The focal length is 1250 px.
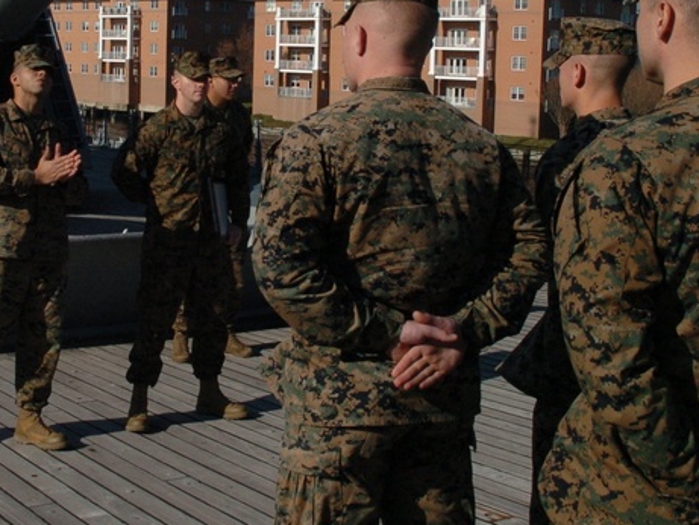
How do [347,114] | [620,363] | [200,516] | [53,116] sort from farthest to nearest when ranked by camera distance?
[53,116] → [200,516] → [347,114] → [620,363]

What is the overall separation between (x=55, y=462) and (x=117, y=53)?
6041 centimetres

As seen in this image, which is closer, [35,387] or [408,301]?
[408,301]

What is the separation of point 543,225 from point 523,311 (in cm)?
23

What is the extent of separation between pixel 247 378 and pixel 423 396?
3554mm

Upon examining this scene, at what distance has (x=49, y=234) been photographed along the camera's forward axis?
477 centimetres

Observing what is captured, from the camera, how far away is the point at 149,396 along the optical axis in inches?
217

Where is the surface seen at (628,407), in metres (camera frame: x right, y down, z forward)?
(0.42, 0.22, 1.98)

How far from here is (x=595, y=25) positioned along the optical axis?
3511mm

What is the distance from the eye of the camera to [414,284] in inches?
98.6

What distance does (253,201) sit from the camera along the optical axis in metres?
8.62

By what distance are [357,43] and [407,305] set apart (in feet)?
1.83

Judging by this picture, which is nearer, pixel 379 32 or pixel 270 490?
pixel 379 32

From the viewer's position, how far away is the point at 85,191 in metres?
4.97

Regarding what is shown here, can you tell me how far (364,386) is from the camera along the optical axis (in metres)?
2.46

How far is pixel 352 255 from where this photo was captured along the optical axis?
2.51m

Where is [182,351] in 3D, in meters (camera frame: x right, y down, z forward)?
(-0.82, 0.44, 6.17)

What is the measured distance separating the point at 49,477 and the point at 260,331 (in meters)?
2.70

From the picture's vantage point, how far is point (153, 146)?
17.0 ft

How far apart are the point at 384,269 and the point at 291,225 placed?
0.71 ft

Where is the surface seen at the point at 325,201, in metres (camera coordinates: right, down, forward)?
(-0.05, -0.12, 2.43)

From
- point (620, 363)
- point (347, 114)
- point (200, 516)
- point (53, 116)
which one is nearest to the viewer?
point (620, 363)
